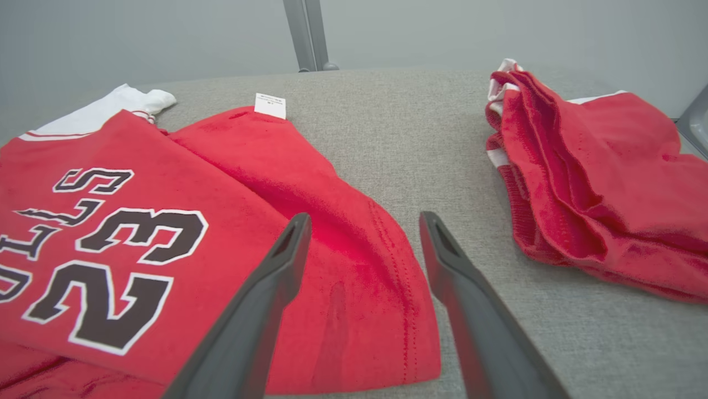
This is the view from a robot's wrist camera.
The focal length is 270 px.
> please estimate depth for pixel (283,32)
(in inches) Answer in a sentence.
Relative to the camera, pixel (283,32) sits at a depth of 23.6 inches.
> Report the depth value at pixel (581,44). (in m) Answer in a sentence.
Pixel (581,44) is at a depth of 0.587 metres.
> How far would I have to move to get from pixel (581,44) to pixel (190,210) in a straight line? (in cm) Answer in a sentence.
Measured point to point, pixel (581,44) and pixel (190,210) are 82.0 centimetres apart.
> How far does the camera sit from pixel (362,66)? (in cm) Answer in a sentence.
Pixel (362,66) is at a depth of 66.2 centimetres.
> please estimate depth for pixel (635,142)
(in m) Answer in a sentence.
Pixel (635,142) lies at roughly 0.176 metres from the camera.
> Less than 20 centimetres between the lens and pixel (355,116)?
nope
